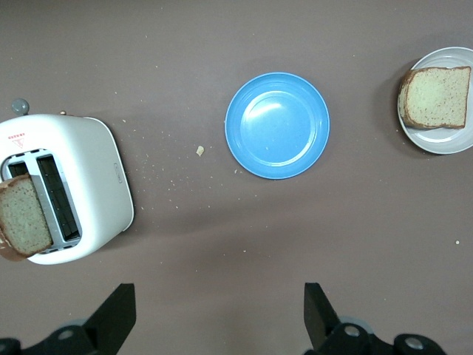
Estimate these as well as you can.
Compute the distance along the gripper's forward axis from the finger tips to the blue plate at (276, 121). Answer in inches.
It's 15.9 in.
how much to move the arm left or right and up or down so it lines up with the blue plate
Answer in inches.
Just 3.3 in right and 5.6 in up.
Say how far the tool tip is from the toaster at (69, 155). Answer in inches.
My estimate: 13.7 in.
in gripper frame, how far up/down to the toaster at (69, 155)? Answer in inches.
The gripper should go 3.0 in up.
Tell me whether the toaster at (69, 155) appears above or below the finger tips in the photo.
The toaster at (69, 155) appears above the finger tips in the photo.
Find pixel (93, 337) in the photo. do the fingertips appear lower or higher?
The fingertips are higher in the photo.
